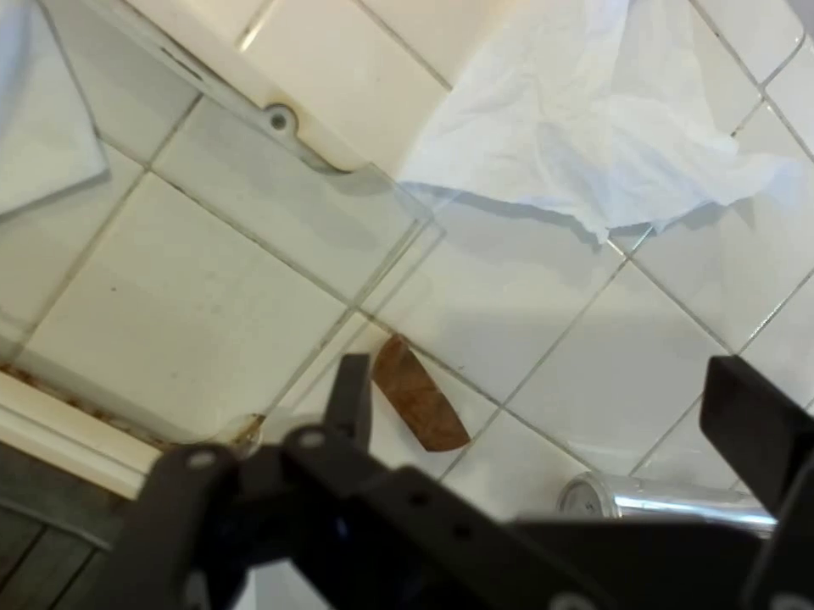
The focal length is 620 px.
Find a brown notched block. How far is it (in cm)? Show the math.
Position in the image: (404, 382)
Endpoints: (381, 349), (453, 449)
Size in pixels = √((453 − 381)² + (449 − 349)²) = 123 px
True size ≈ 6.8 cm
Distance = focal length × true size / size in pixels = 620 × 6.8 / 123 = 34.3 cm
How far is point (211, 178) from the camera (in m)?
0.278
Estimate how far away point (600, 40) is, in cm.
27.6
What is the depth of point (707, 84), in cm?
32.4
